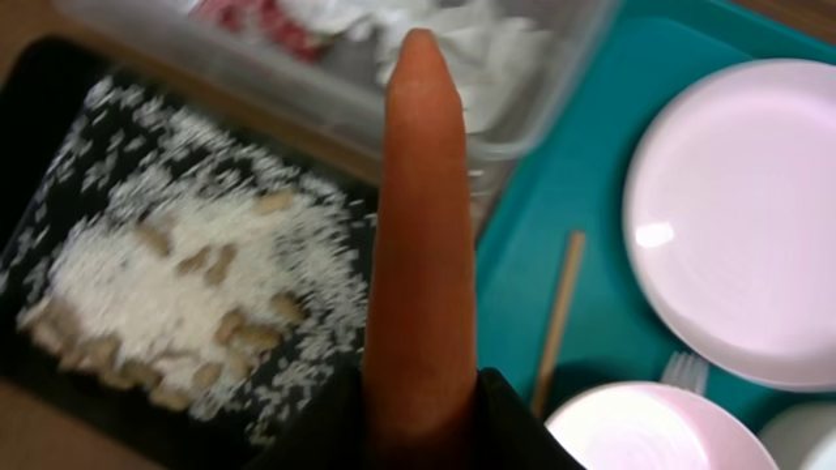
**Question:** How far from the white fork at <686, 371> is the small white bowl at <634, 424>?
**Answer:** 45 mm

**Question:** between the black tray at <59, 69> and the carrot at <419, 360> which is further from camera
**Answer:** the black tray

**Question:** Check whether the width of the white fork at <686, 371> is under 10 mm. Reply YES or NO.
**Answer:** NO

